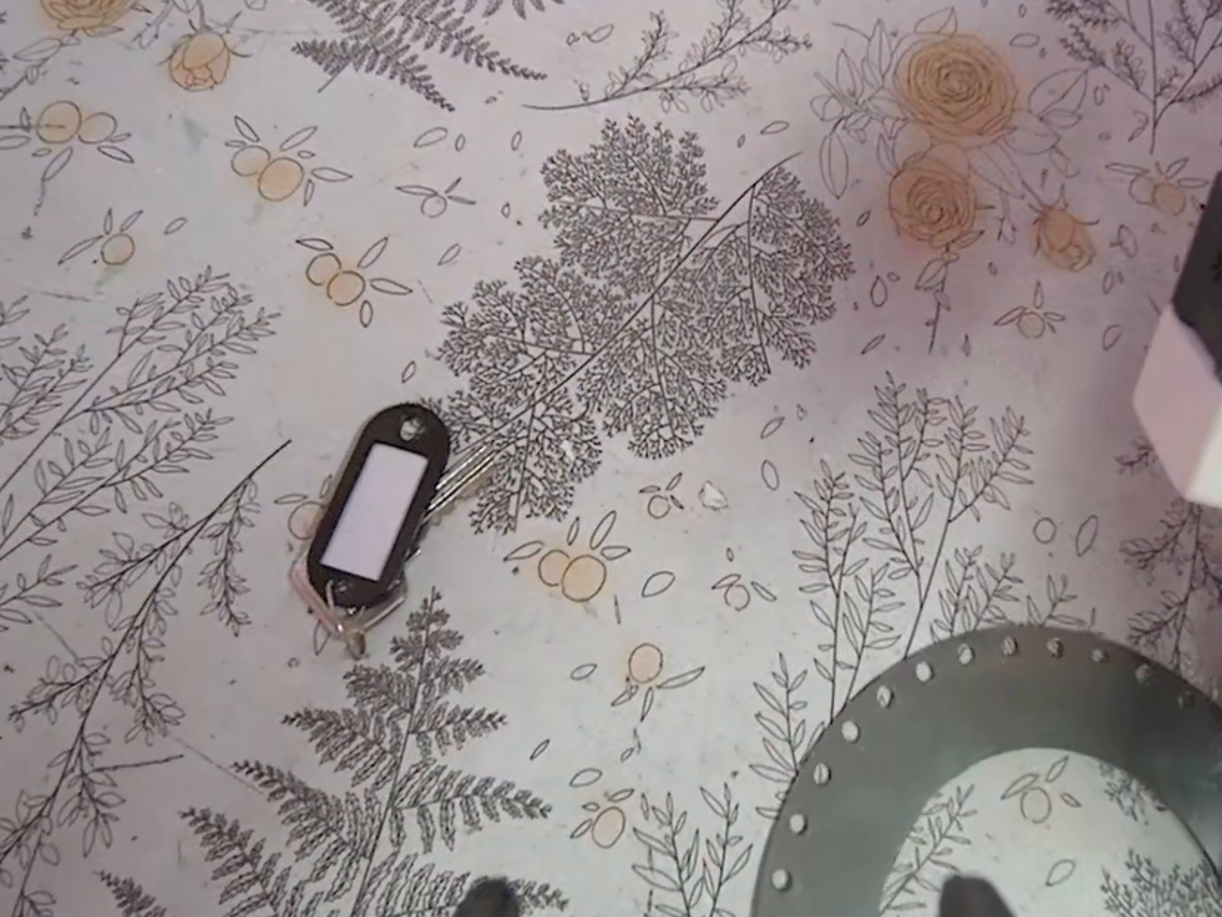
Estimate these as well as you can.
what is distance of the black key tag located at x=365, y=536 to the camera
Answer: ~234 millimetres
